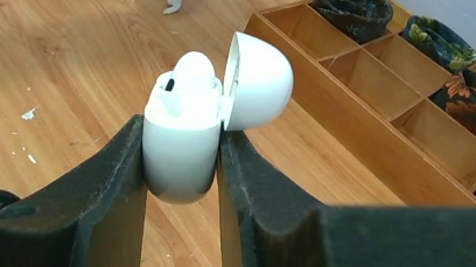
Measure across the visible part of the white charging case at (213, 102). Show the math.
Real size ≈ 4.9 cm
Edges: (145, 175), (268, 44)
Size in the image = sqrt((268 - 145)^2 + (175 - 44)^2) = 180 px
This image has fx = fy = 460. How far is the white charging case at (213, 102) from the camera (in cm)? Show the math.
Distance from the camera = focal length * real size / size in the image = 460 * 4.9 / 180 = 12.5 cm
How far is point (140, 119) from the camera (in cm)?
13.6
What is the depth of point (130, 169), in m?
0.101
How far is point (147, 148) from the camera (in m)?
0.118
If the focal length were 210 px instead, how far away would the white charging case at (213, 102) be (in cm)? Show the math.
Distance from the camera = focal length * real size / size in the image = 210 * 4.9 / 180 = 5.7 cm
